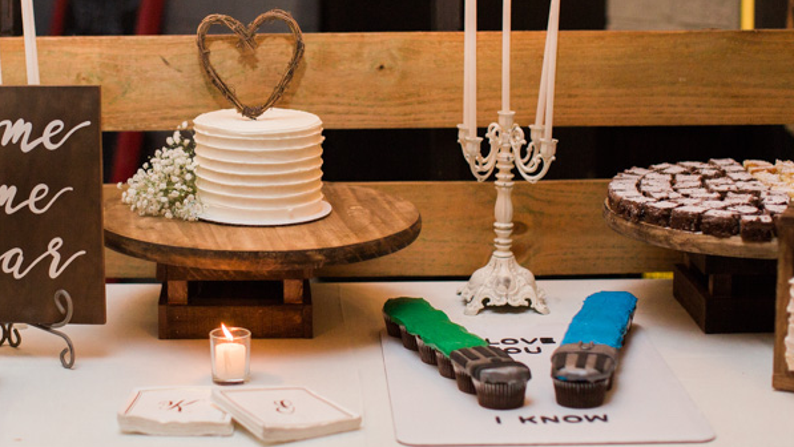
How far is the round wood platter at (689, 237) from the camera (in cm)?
178.7
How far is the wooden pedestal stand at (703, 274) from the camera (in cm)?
197.5
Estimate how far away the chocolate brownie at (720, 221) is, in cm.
177.5
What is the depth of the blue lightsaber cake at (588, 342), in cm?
164.5
